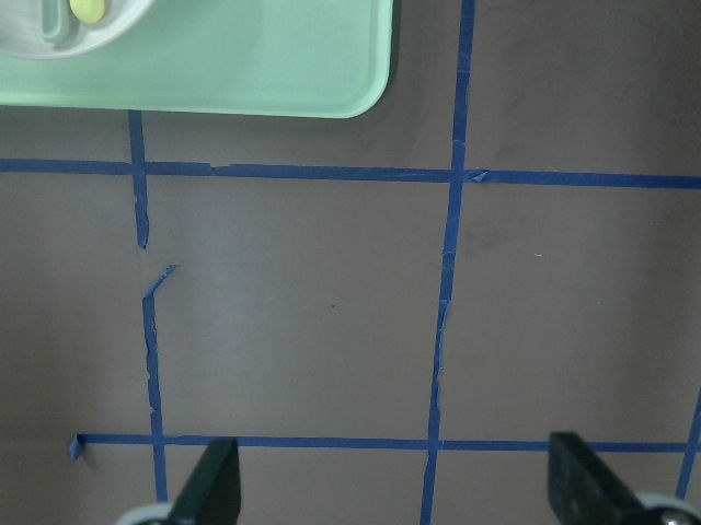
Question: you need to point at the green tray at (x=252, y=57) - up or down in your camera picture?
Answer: up

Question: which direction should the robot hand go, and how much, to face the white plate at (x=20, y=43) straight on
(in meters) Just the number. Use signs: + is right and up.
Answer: -0.251, 0.194

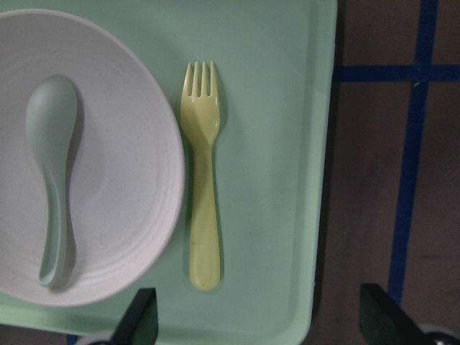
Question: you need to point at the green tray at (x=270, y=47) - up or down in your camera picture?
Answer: up

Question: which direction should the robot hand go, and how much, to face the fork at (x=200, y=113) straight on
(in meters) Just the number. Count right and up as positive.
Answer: -0.032, 0.090

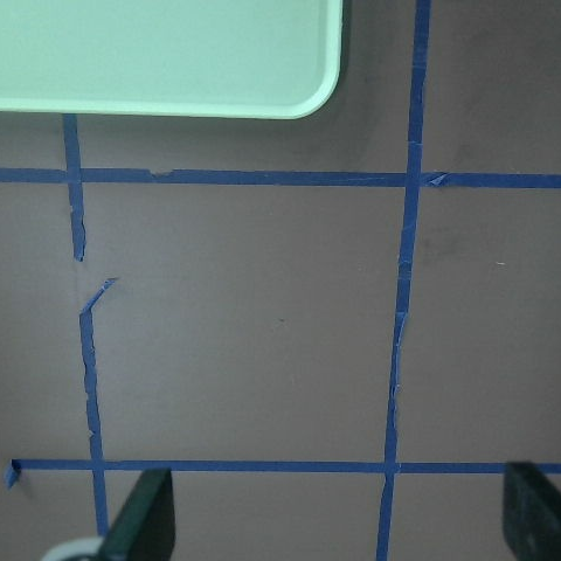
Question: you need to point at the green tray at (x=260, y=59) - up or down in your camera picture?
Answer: up

